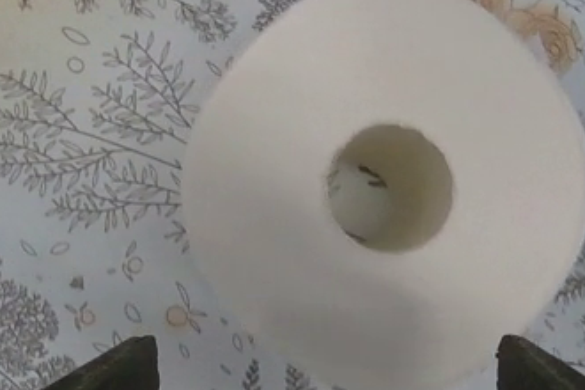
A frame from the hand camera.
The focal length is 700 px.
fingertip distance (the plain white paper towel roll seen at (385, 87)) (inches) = 3.0
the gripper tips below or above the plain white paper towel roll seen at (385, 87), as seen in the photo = below
